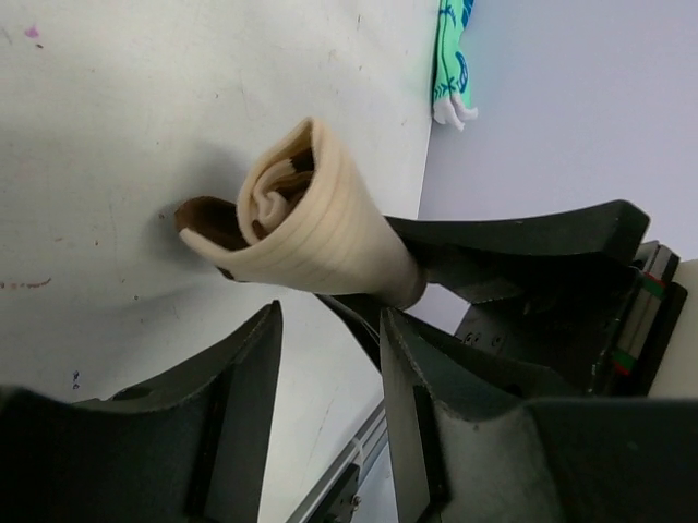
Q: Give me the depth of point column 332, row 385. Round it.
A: 37 centimetres
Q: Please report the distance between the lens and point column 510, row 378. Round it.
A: 11 centimetres
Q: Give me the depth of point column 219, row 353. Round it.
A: 10 centimetres
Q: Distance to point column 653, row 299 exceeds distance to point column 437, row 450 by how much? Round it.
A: 6 centimetres
